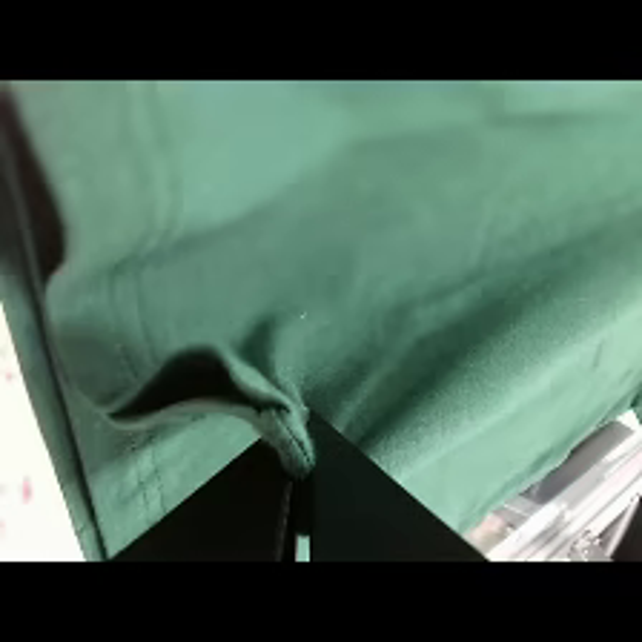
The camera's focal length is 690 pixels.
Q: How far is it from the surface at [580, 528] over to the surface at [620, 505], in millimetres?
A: about 67 millimetres
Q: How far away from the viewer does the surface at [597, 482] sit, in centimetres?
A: about 63.7 centimetres
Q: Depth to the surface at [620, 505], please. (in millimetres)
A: about 695 millimetres
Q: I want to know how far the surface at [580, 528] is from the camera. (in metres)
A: about 0.660 metres
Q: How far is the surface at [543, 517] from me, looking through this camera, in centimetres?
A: about 59.1 centimetres
